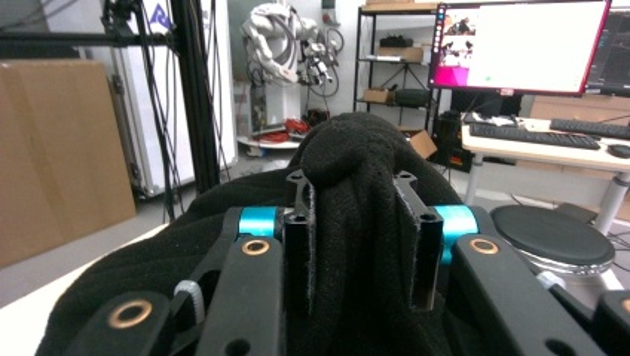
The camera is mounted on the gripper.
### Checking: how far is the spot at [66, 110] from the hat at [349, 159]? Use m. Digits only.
1.84

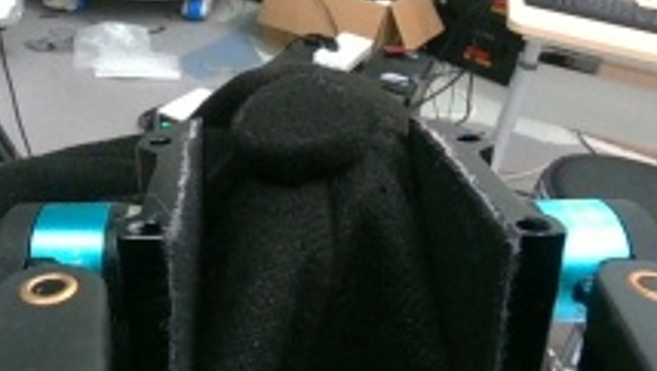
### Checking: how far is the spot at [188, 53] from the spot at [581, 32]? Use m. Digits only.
1.57

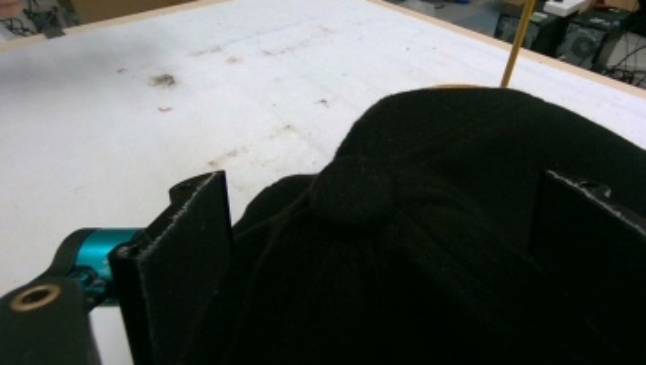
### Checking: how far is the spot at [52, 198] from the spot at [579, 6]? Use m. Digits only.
1.80

